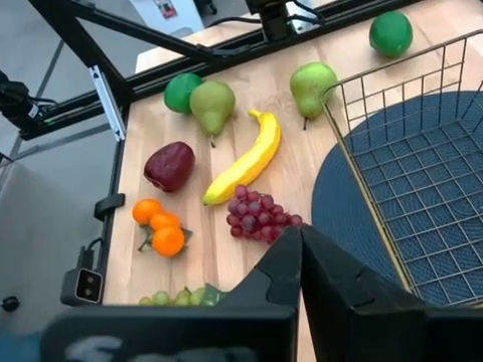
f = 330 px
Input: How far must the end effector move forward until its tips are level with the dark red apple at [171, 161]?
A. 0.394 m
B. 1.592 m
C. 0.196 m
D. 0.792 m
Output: A.
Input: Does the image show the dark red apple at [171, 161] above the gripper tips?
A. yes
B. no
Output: A.
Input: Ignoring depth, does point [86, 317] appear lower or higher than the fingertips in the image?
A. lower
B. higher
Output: A.
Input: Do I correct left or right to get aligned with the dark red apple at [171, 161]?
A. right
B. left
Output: B.
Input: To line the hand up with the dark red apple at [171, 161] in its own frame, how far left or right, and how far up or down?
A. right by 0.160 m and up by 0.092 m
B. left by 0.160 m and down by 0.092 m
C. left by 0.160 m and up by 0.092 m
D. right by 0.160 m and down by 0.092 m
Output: B.
